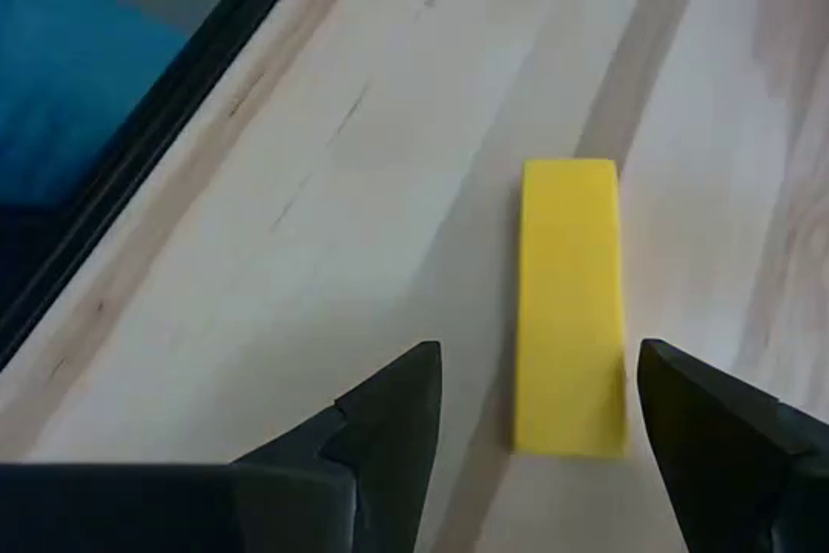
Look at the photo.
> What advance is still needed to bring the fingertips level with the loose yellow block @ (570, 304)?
12 millimetres
